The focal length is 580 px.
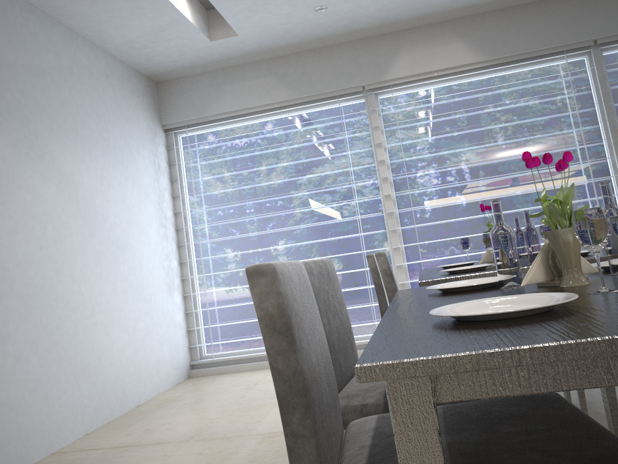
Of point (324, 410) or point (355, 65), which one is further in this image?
point (355, 65)

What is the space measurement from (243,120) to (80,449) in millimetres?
2859

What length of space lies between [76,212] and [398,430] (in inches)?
129

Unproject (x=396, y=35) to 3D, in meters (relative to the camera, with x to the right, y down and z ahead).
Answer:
(0.70, -1.58, 4.59)

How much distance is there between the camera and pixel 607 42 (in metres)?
4.38

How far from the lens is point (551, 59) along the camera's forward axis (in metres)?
4.49

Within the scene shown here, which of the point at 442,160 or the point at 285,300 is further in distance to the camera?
the point at 442,160

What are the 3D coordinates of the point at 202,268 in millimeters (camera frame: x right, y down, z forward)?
(-907, 312, 5014)

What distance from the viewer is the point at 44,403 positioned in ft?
9.99

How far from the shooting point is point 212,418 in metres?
3.30

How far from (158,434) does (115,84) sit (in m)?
2.50

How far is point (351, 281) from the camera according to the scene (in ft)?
15.7

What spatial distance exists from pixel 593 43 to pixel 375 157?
1878 millimetres

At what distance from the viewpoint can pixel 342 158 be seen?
481cm

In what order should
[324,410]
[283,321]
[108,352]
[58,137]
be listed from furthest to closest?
[108,352], [58,137], [324,410], [283,321]

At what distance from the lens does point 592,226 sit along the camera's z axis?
962 millimetres

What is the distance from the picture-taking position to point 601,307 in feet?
2.66

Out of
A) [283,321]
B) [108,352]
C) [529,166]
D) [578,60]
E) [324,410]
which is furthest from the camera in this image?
[578,60]

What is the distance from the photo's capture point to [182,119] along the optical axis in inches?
193

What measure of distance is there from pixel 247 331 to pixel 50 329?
199cm

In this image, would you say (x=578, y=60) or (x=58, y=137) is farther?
(x=578, y=60)

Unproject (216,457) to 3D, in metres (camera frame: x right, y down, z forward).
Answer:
(-0.40, 0.96, 2.59)

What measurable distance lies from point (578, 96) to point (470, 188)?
109 cm
